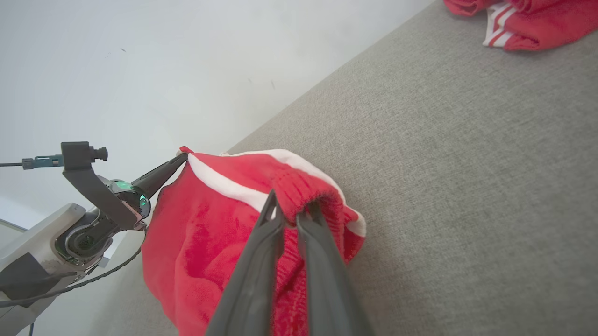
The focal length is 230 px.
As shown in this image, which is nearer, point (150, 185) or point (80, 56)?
point (150, 185)

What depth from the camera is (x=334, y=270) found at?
0.065 metres

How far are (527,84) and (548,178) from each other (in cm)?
6.4

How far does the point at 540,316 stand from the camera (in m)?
0.077

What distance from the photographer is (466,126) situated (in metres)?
0.134

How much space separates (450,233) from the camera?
109 millimetres

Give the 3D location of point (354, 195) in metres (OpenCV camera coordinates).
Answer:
(0.038, 0.007, 0.157)

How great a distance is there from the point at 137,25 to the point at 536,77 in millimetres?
613

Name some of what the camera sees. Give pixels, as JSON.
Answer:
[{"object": "red shorts", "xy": [200, 242]}]

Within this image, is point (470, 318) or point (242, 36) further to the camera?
point (242, 36)

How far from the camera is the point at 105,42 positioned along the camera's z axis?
461mm

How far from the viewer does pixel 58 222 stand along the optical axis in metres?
0.250

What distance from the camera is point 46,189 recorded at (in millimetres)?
788

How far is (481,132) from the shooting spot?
0.126m

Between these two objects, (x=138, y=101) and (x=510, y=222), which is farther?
(x=138, y=101)

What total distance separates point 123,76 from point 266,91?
0.331 m

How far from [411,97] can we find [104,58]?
63.6cm

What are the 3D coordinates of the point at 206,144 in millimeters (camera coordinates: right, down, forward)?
(-260, -114, 634)
